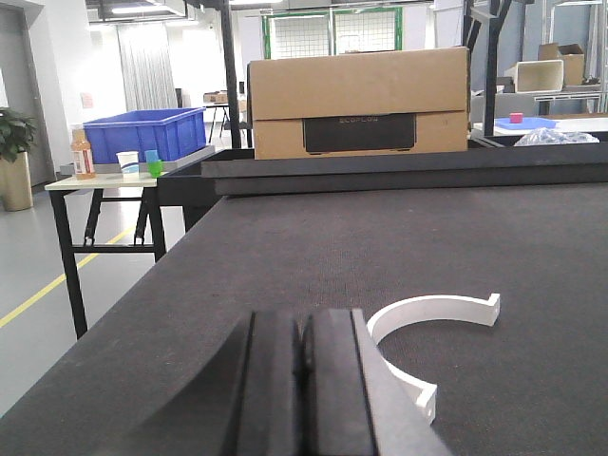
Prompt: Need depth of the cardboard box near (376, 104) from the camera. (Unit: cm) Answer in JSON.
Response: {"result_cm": 99.2}

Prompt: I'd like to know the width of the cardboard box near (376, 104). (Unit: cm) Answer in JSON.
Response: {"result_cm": 21.1}

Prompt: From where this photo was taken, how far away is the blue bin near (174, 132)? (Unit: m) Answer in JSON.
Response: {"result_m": 1.671}

